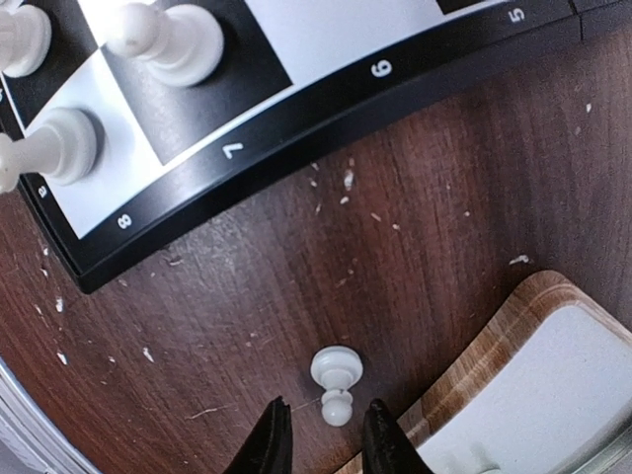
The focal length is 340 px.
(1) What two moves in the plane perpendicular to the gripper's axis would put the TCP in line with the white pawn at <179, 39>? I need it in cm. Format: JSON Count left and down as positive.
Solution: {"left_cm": 2.5, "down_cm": -9.8}
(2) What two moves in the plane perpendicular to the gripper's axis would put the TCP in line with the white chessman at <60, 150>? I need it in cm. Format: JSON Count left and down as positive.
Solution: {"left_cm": 5.5, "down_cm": -8.1}
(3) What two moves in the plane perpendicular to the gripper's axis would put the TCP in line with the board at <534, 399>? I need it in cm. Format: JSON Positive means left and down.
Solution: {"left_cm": -8.6, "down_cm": 1.8}
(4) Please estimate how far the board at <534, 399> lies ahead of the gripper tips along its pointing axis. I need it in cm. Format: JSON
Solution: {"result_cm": 0.8}
